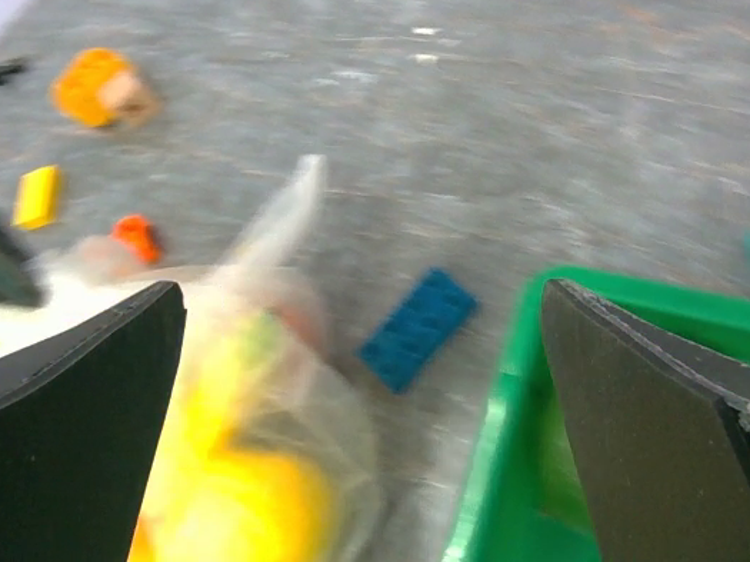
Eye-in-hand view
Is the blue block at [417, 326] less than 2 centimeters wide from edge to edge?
no
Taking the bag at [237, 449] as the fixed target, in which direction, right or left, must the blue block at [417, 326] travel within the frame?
left
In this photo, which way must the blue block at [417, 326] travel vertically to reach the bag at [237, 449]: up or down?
down
